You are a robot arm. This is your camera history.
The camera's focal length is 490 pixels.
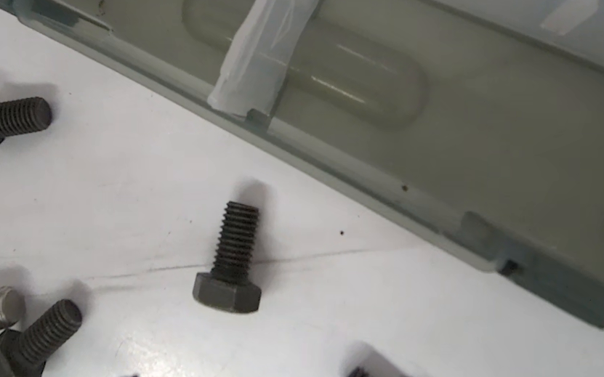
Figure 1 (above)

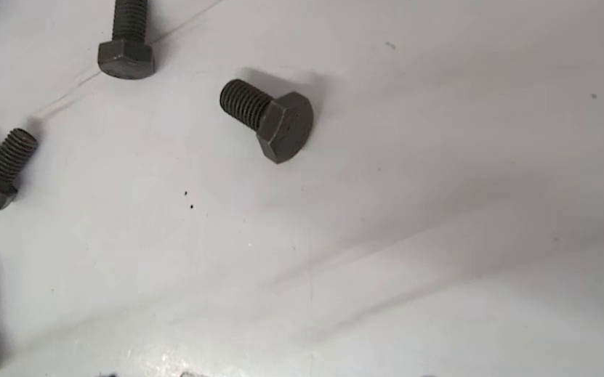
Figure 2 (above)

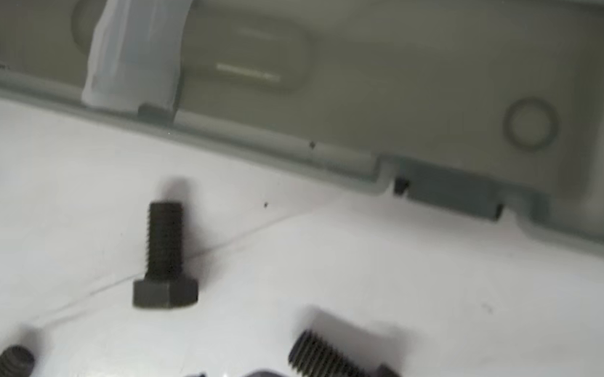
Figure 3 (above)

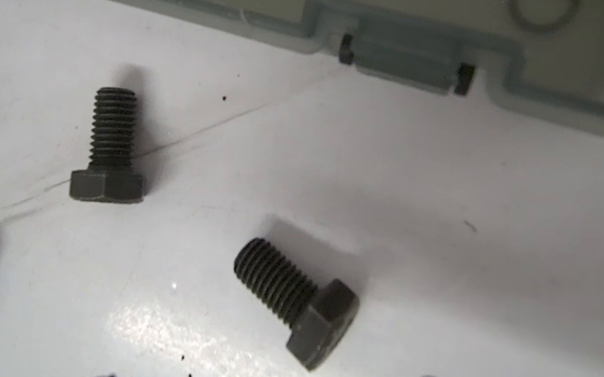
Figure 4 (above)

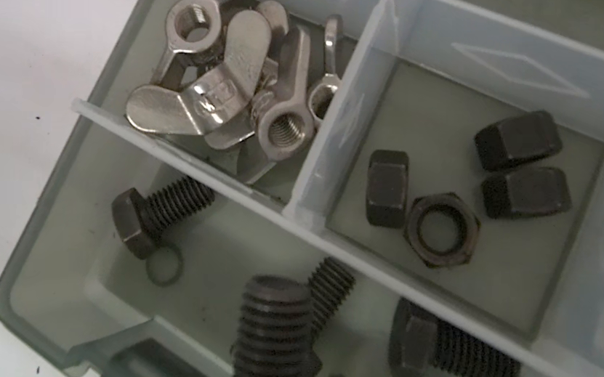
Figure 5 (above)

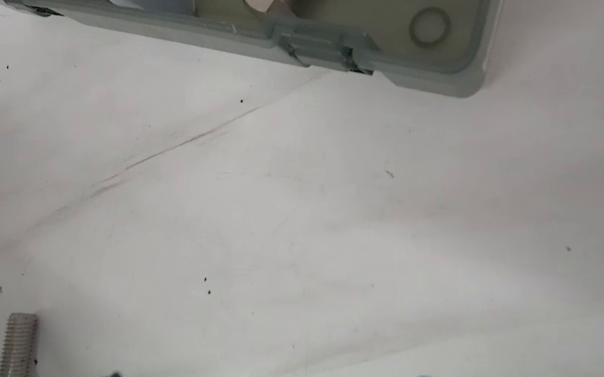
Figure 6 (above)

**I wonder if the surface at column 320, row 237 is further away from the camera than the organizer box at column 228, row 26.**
yes

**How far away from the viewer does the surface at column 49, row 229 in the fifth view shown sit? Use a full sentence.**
Looking through the camera, the surface at column 49, row 229 in the fifth view shown is about 153 millimeters away.

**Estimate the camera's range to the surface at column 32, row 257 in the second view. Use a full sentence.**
The camera sees the surface at column 32, row 257 in the second view at a depth of 228 millimeters.

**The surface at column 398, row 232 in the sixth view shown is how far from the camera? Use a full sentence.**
The image puts the surface at column 398, row 232 in the sixth view shown at a depth of 197 millimeters.

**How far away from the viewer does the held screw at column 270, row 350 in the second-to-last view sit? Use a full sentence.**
Along the camera's viewing axis, the held screw at column 270, row 350 in the second-to-last view is 89 millimeters out.

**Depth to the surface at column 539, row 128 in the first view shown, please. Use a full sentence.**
The camera is separated from the surface at column 539, row 128 in the first view shown by 163 millimeters.

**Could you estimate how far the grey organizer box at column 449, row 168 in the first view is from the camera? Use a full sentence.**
The grey organizer box at column 449, row 168 in the first view sits 169 millimeters from the camera.

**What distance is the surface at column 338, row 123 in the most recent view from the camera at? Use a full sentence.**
The distance between the lens and the surface at column 338, row 123 in the most recent view is 210 millimeters.

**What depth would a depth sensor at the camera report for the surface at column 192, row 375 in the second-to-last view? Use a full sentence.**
The depth of the surface at column 192, row 375 in the second-to-last view is 161 millimeters.

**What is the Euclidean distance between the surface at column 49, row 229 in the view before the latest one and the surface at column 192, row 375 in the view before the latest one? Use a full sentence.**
From the surface at column 49, row 229 in the view before the latest one to the surface at column 192, row 375 in the view before the latest one it is 64 millimeters.

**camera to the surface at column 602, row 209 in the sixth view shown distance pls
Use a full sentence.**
The surface at column 602, row 209 in the sixth view shown is at a depth of 170 millimeters.

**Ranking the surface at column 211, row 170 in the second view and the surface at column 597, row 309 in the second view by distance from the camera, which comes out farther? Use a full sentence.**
Of the surface at column 211, row 170 in the second view and the surface at column 597, row 309 in the second view, the one sitting further away is the surface at column 211, row 170 in the second view.

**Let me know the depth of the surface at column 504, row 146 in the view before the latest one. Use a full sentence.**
The camera is separated from the surface at column 504, row 146 in the view before the latest one by 147 millimeters.

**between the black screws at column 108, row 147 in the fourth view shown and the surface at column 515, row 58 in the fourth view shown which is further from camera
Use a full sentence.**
Between the black screws at column 108, row 147 in the fourth view shown and the surface at column 515, row 58 in the fourth view shown, the greater distance from the camera belongs to the black screws at column 108, row 147 in the fourth view shown.

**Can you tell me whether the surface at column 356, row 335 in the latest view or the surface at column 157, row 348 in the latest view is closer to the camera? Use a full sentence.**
In the depth comparison of the surface at column 356, row 335 in the latest view and the surface at column 157, row 348 in the latest view, the closer one is the surface at column 356, row 335 in the latest view.

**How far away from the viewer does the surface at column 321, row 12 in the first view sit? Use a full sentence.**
The surface at column 321, row 12 in the first view has a depth from the camera of 172 millimeters.

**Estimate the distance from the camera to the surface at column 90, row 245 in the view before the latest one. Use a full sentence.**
The camera is separated from the surface at column 90, row 245 in the view before the latest one by 178 millimeters.

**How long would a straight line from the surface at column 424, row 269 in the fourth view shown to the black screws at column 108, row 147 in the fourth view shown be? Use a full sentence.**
A straight line from the surface at column 424, row 269 in the fourth view shown to the black screws at column 108, row 147 in the fourth view shown would be 99 millimeters long.

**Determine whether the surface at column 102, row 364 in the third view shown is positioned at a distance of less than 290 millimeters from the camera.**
yes

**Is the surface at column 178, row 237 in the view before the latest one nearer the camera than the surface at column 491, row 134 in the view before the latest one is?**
no

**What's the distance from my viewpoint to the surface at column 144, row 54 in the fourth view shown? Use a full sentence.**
The surface at column 144, row 54 in the fourth view shown has a depth from the camera of 155 millimeters.

